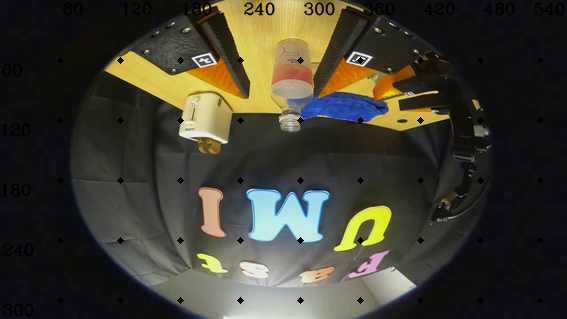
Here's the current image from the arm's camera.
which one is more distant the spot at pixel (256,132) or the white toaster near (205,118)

The spot at pixel (256,132)

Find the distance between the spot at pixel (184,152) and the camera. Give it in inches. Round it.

23 inches

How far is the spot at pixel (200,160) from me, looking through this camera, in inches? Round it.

23 inches

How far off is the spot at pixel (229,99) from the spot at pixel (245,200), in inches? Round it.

18 inches

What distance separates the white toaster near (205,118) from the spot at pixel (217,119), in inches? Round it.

2 inches

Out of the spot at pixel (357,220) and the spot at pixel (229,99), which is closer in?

The spot at pixel (229,99)

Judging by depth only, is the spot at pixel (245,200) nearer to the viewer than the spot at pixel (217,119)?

Nope

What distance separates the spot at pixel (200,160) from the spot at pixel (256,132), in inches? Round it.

12 inches

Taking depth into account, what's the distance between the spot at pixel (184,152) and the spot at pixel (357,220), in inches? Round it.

37 inches

